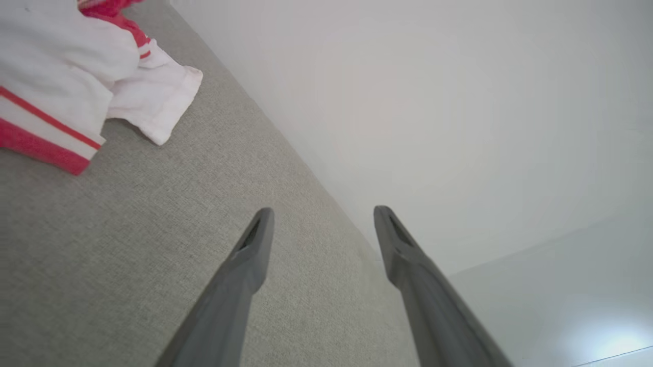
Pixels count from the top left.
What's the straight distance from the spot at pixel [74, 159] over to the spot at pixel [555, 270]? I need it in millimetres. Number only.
1105

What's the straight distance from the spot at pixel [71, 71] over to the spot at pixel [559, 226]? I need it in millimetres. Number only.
981

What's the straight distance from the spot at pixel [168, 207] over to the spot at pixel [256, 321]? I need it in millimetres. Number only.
113

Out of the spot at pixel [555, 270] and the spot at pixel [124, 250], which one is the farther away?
spot at pixel [555, 270]

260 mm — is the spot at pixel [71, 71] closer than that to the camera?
yep

